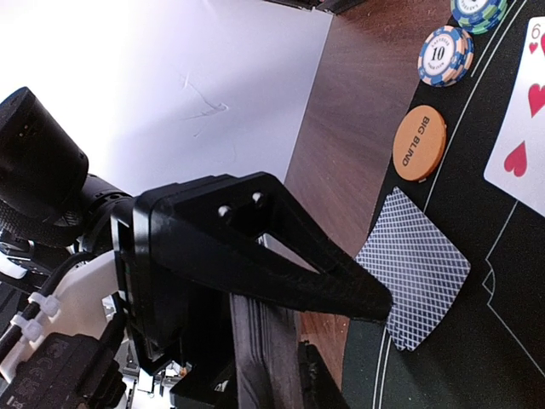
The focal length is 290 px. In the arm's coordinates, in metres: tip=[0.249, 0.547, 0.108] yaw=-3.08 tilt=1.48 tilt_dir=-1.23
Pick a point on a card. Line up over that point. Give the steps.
Card: at (410, 256)
Spot straight below the gripper: (450, 353)
Offset right in the image ≈ -0.001 m
Offset up in the image ≈ 0.063 m
Image right, in the arm's axes = (cos(yaw), sin(yaw)) = (cos(-3.08), sin(-3.08)) = (-0.998, -0.062)
Image up, in the arm's axes = (-sin(yaw), cos(yaw)) = (0.062, -0.998)
Move = offset right * image right + offset up * image up = -0.001 * (-0.998, -0.062) + 0.063 * (0.062, -0.998) = (0.005, -0.063) m
Goal = tip + move = (0.249, 0.547) + (0.005, -0.063) = (0.254, 0.484) m
Length of the move = sqrt(0.005^2 + (-0.063)^2) = 0.063 m
Lined up before the move (within 0.02 m)? 0.063 >= 0.02, so no
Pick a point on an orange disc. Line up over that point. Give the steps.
Orange disc: at (421, 136)
Spot straight below the gripper: (450, 353)
Offset right in the image ≈ 0.052 m (as if seen from straight overhead; perspective puts the point's pixel left of the landing spot)
Offset up in the image ≈ 0.111 m
Image right, in the arm's axes = (cos(yaw), sin(yaw)) = (cos(-3.08), sin(-3.08)) = (-0.998, -0.062)
Image up, in the arm's axes = (-sin(yaw), cos(yaw)) = (0.062, -0.998)
Move = offset right * image right + offset up * image up = 0.052 * (-0.998, -0.062) + 0.111 * (0.062, -0.998) = (-0.045, -0.114) m
Goal = tip + move = (0.249, 0.547) + (-0.045, -0.114) = (0.204, 0.433) m
Length of the move = sqrt((-0.045)^2 + (-0.114)^2) = 0.123 m
Lined up before the move (within 0.02 m)? 0.123 >= 0.02, so no
